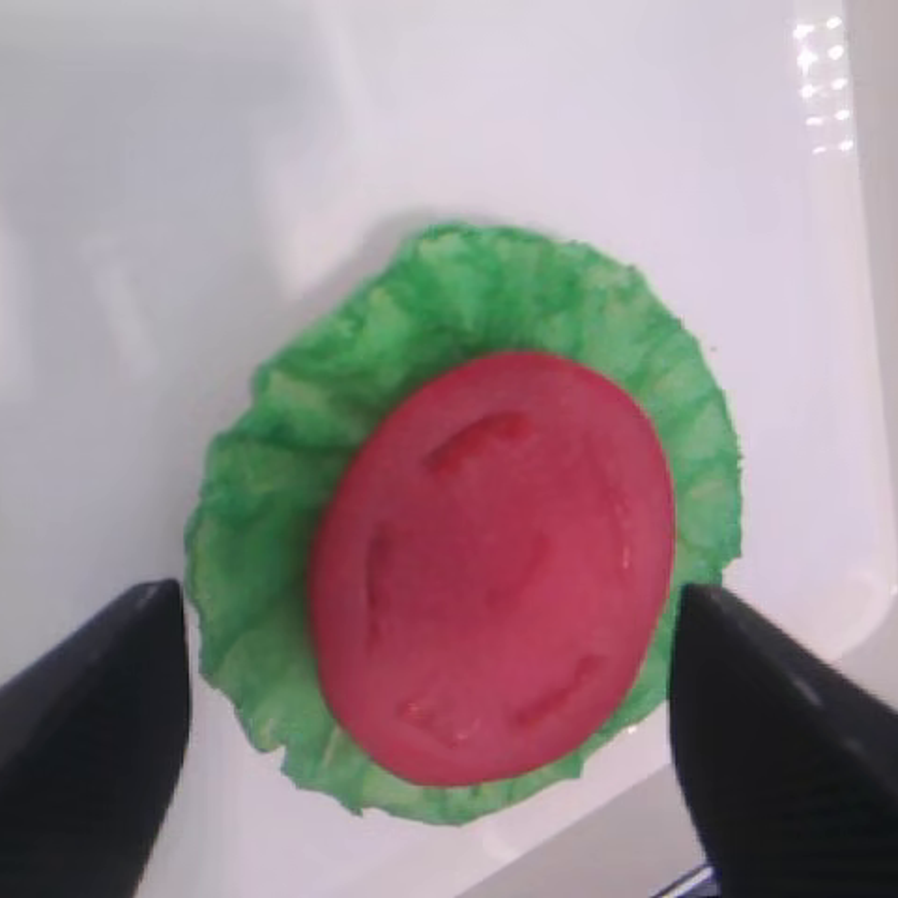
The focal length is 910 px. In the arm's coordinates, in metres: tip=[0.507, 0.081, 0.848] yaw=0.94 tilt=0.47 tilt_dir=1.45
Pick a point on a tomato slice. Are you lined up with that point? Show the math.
Tomato slice: pixel (491, 565)
Where the gripper would land: (334, 538)
Offset right in the picture ≈ 0.028 m
Offset up in the picture ≈ -0.007 m
Picture right, in the arm's axes = (cos(yaw), sin(yaw)) = (cos(0.94), sin(0.94)) = (0.590, 0.808)
Picture up, in the arm's axes = (-sin(yaw), cos(yaw)) = (-0.808, 0.590)
Move = offset right × picture right + offset up × picture up = 0.028 × (0.590, 0.808) + (-0.007) × (-0.808, 0.590) = (0.022, 0.018) m
Target = tip + move = (0.507, 0.081) + (0.022, 0.018) = (0.529, 0.099) m
Length of the move = √(0.022² + 0.018²) = 0.028 m
Lined up (within 0.02 m)? 0.028 ≥ 0.02, so no
